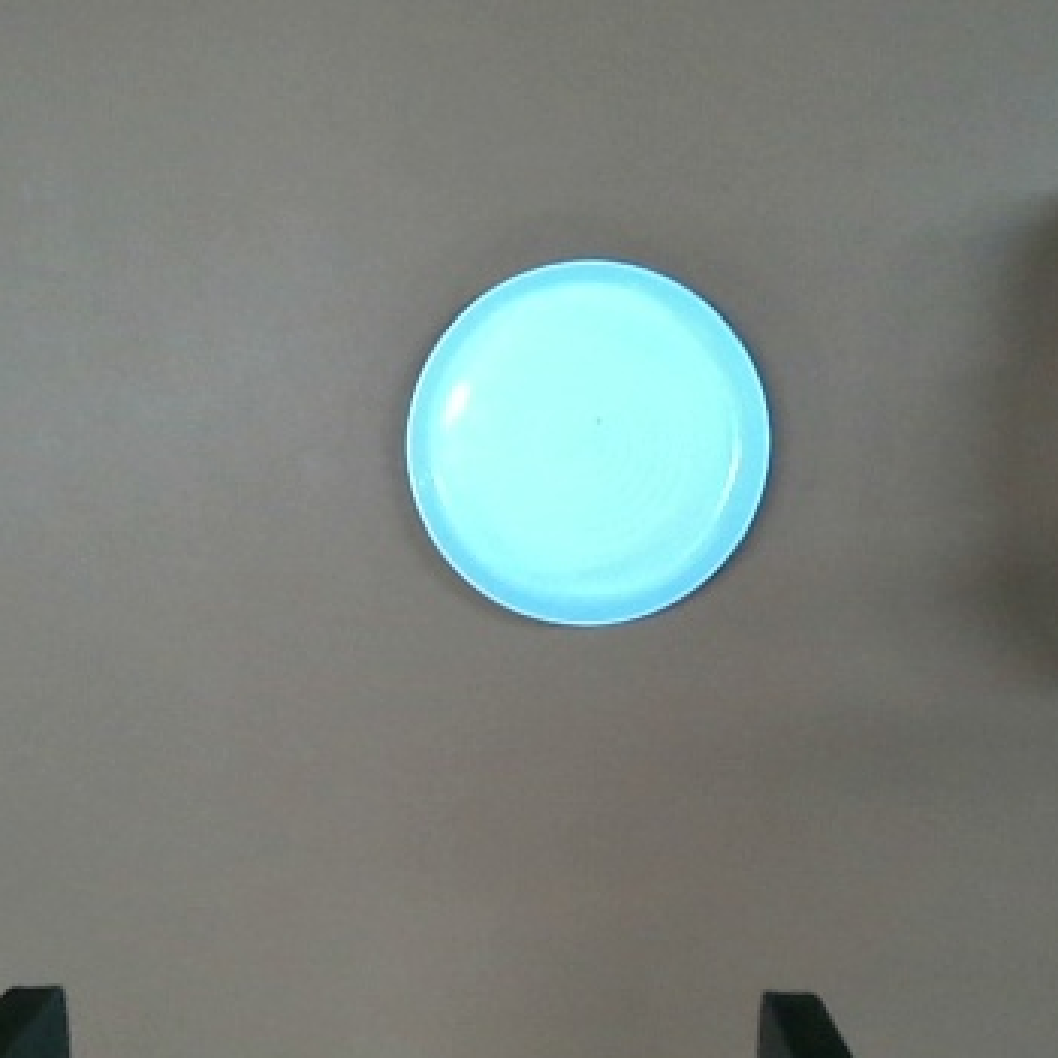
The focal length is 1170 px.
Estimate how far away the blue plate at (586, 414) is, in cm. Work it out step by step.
Real size: about 18.6 cm
Opposite edges: (587, 260), (587, 625)
Apparent size = 625 - 260 = 365 px
Distance = focal length * real size / apparent size = 1170 * 18.6 / 365 = 59.6 cm
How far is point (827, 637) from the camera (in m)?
0.622
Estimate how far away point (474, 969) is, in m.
0.660
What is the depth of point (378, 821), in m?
0.653
